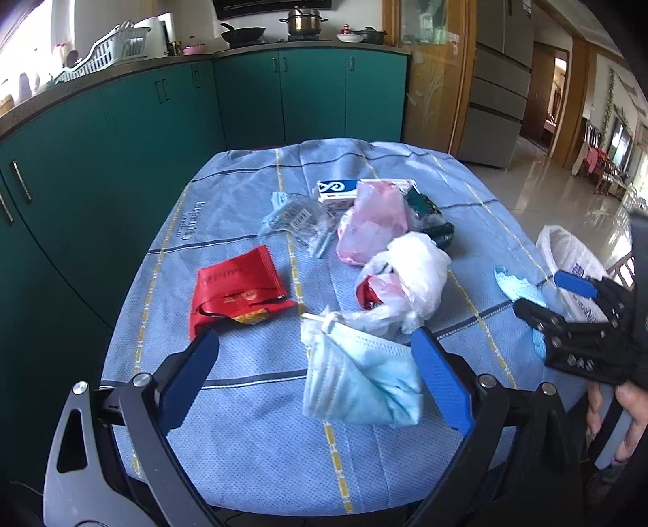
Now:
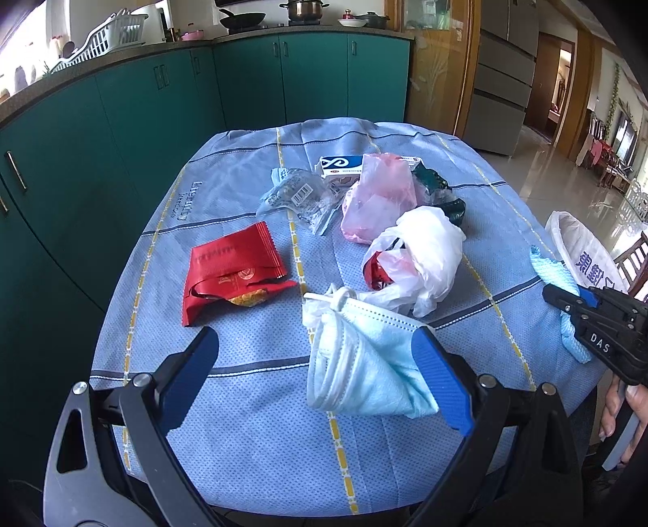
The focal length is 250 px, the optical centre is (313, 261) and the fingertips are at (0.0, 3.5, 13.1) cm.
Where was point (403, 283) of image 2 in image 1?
[391, 304]
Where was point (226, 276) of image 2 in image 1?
[230, 296]
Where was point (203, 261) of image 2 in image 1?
[210, 282]
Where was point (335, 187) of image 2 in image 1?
[331, 210]
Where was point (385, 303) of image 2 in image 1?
[375, 322]
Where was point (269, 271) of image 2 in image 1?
[270, 292]
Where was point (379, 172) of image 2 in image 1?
[372, 200]
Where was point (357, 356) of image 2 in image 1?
[341, 375]
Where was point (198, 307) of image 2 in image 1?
[205, 324]
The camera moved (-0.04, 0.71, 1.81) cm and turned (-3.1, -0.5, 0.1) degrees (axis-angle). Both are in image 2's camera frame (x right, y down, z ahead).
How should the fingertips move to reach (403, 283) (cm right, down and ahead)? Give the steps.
Match in image 1: (391, 304)
Lens distortion: small
With the camera's turn undone = (391, 304) rotated by (3.1, 0.5, -0.1) degrees = (393, 290)
Disparity in x = 393 - 403 = -10 px
Pixels from centre = 393 - 313 = 80 px
Depth = (focal length * move right - pixels from centre * move ahead) / disparity = (250 * (-0.04) - 80 * 1.81) / (-10) = (-10 - 144.8) / (-10) = -154.8 / (-10) = 15.5 cm
Right of the camera: about 5.8 cm
Down from the camera: about 1.4 cm
Offset = (right, down, depth) - fingertips = (5.8, 1.4, 15.5) - (0.0, 3.5, 13.1) = (5.8, -2.1, 2.4) cm
Between the fingers? no
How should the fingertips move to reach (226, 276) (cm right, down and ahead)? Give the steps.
Match in image 1: (230, 296)
Lens distortion: small
With the camera's turn undone = (230, 296) rotated by (3.1, 0.5, -0.1) degrees = (233, 282)
Disparity in x = 233 - 226 = 7 px, too small to triangulate
Depth by eye: about 17.6 cm
Right of the camera: about -6.5 cm
Down from the camera: about 1.2 cm
Offset = (right, down, depth) - fingertips = (-6.5, 1.2, 17.6) - (0.0, 3.5, 13.1) = (-6.5, -2.3, 4.5) cm
Between the fingers? no
